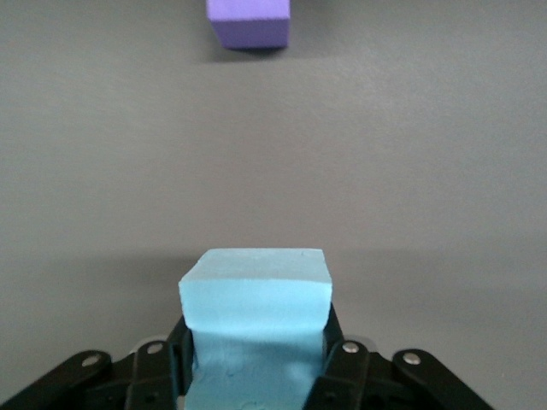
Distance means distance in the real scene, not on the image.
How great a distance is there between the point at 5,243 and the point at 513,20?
534 millimetres

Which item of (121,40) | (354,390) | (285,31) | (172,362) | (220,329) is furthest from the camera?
(121,40)

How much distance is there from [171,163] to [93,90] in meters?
0.101

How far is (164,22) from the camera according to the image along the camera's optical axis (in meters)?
0.307

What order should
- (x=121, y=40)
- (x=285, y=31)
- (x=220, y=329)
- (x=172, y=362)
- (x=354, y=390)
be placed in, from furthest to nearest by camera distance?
(x=121, y=40)
(x=285, y=31)
(x=220, y=329)
(x=172, y=362)
(x=354, y=390)

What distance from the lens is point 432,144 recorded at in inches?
12.36

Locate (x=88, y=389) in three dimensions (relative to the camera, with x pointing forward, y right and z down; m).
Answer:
(0.101, -0.058, 0.057)

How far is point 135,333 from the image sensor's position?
34.0cm

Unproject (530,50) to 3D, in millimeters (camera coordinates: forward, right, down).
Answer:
(303, 235, -144)

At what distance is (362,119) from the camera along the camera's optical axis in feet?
1.026

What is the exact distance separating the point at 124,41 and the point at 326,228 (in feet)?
0.861

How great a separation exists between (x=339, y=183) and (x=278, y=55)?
13.3 cm

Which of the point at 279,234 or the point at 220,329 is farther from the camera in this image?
the point at 279,234

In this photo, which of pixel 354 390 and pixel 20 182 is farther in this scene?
pixel 20 182

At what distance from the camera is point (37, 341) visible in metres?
0.343

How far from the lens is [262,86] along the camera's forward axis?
1.021ft

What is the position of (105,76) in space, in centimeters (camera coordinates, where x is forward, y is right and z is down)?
(31.3, -16.2, -12.4)

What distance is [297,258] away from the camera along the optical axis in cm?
17.1

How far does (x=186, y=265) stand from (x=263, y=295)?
0.708 ft

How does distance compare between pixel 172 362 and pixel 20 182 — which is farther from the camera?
pixel 20 182

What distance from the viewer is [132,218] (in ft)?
1.072

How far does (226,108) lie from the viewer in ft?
1.030

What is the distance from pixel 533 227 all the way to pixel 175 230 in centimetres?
35.2
